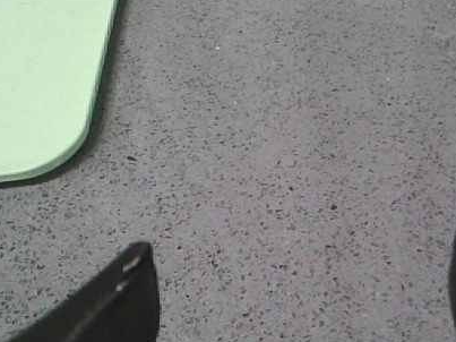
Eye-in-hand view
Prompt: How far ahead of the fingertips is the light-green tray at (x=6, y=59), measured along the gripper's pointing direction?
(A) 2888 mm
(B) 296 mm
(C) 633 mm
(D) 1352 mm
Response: B

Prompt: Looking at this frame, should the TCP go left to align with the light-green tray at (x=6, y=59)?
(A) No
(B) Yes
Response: B

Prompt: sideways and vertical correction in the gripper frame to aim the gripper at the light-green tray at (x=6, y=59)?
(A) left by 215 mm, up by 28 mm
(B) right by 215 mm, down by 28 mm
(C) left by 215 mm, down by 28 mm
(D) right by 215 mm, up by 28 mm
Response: C

